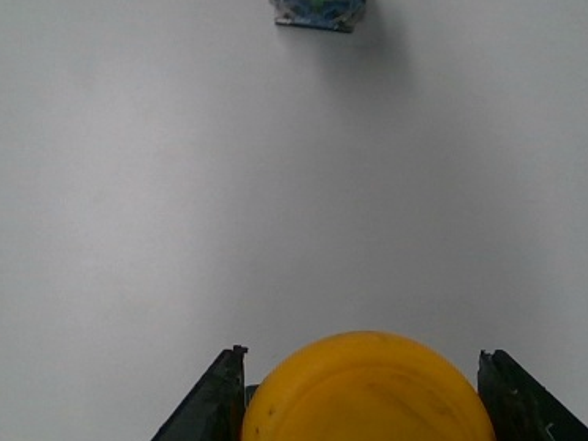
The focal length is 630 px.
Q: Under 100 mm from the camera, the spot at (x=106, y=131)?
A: No
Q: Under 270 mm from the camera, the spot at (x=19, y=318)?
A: Yes
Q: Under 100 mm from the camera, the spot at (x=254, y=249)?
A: No
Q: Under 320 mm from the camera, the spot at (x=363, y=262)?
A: Yes
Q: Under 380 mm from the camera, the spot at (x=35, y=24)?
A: Yes
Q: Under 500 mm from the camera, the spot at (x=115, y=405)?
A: Yes
